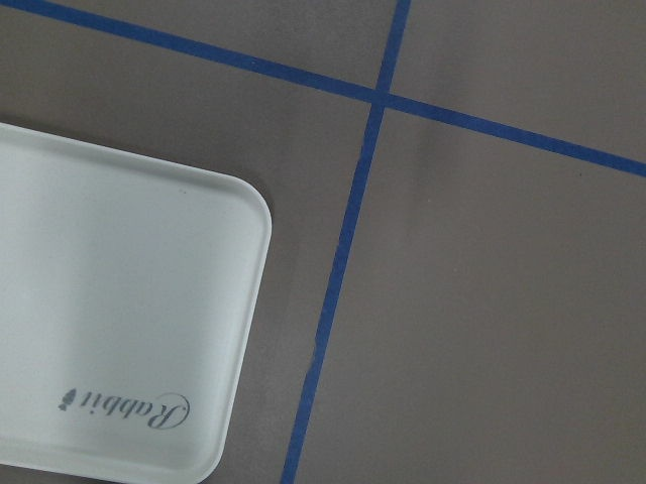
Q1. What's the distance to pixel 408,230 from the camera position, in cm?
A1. Roughly 34.0 cm.

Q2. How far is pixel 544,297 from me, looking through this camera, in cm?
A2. It's about 35.4 cm away.

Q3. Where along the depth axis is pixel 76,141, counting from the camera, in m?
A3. Looks like 0.308 m.

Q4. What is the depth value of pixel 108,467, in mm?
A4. Pixel 108,467 sits about 326 mm away.

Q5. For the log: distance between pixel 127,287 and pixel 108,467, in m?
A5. Roughly 0.128 m.

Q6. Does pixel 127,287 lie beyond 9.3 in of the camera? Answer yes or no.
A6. yes

